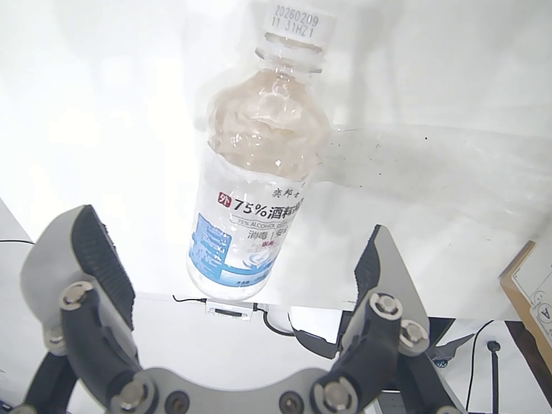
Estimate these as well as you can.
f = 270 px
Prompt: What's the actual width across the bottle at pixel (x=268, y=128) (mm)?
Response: 58

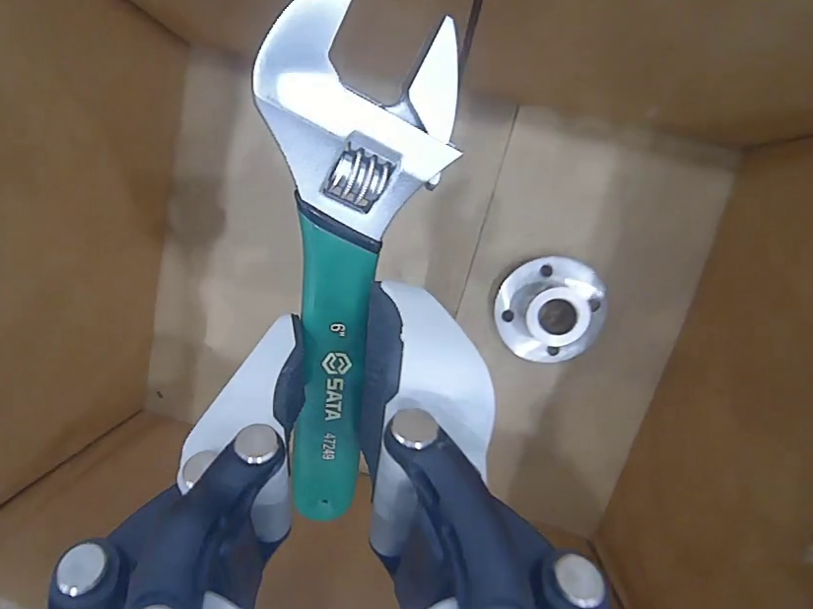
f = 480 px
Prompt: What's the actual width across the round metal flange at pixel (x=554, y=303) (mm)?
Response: 57

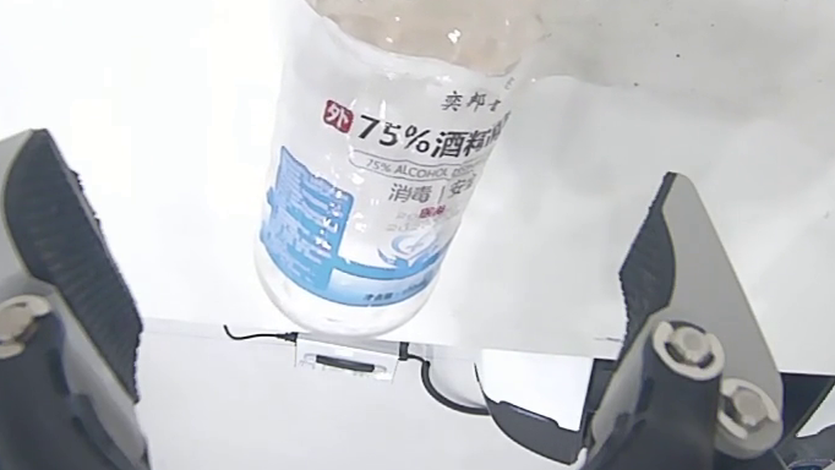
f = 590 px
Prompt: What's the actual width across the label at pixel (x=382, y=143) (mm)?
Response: 55

